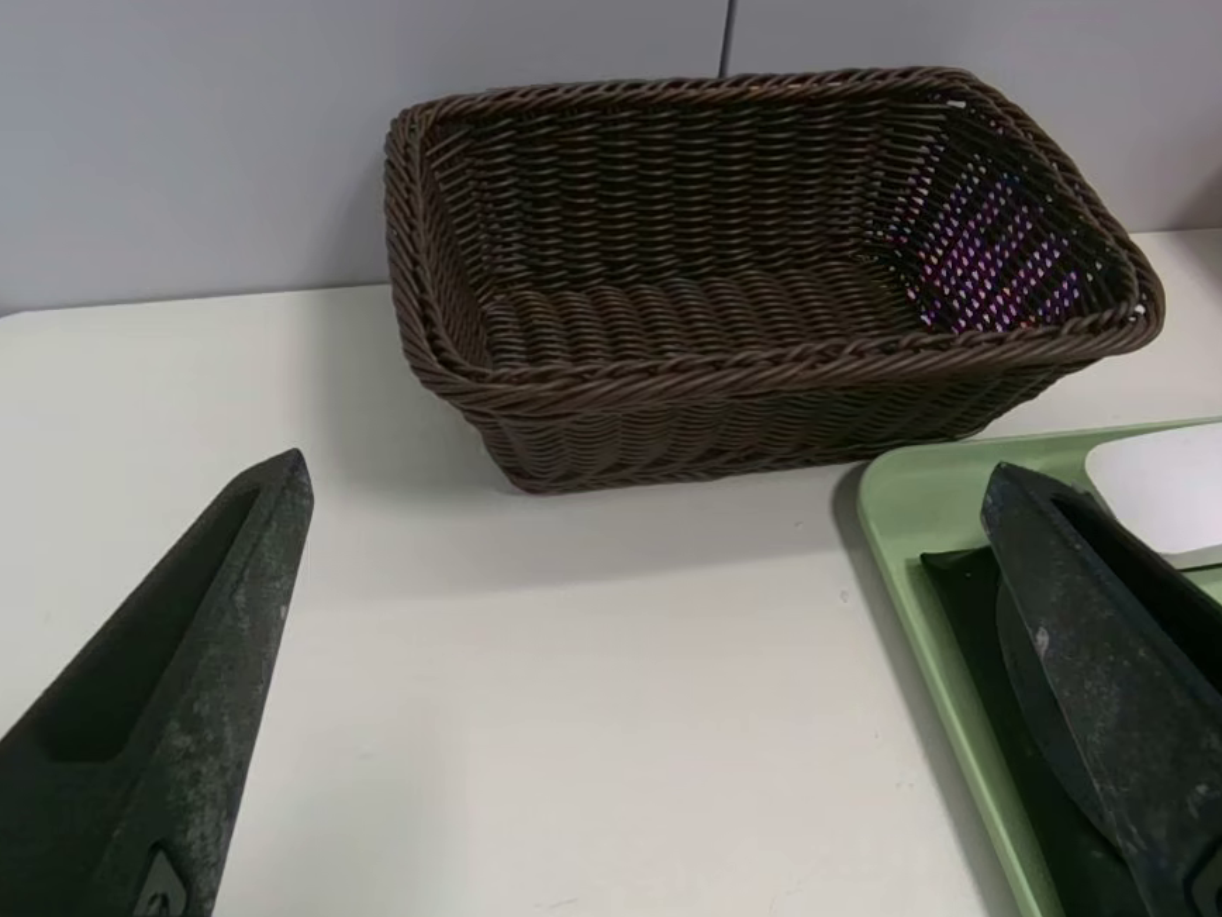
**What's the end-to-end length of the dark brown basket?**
0.30 m

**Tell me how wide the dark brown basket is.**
0.19 m

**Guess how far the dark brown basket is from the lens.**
0.49 m

